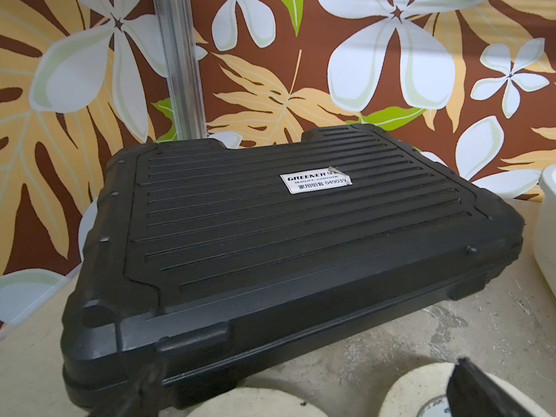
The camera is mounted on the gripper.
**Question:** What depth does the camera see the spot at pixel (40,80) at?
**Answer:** approx. 31.4 cm

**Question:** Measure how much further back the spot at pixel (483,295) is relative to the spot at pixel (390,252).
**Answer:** approx. 5.6 cm

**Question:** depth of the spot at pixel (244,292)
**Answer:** approx. 18.4 cm

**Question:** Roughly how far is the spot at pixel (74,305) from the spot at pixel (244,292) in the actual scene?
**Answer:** approx. 9.4 cm

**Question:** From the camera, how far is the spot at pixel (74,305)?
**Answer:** approx. 18.1 cm

